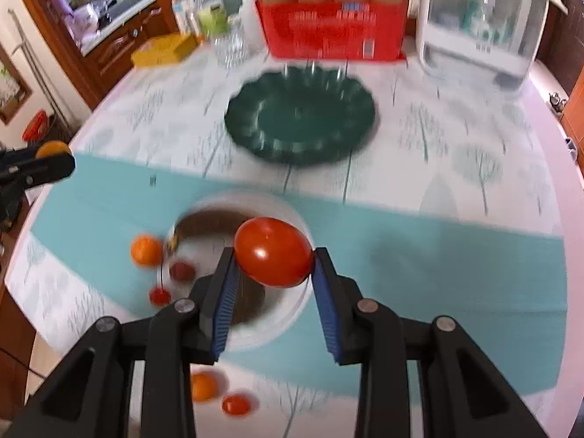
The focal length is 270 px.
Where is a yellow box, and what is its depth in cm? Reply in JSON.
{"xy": [163, 49], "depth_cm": 60.9}
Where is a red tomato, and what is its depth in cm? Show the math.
Pixel: (273, 251)
Endpoints: (233, 241), (312, 263)
Size in pixels = √((312 - 233)² + (263 - 241)²) = 82 px
Real size ≈ 3.5 cm
Distance from the camera = focal length · real size / size in pixels = 270 · 3.5 / 82 = 11.5 cm
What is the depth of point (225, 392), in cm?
22.3
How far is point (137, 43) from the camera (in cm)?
142.0
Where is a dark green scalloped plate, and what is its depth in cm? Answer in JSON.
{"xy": [299, 111], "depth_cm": 42.7}
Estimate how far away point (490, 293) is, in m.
0.223
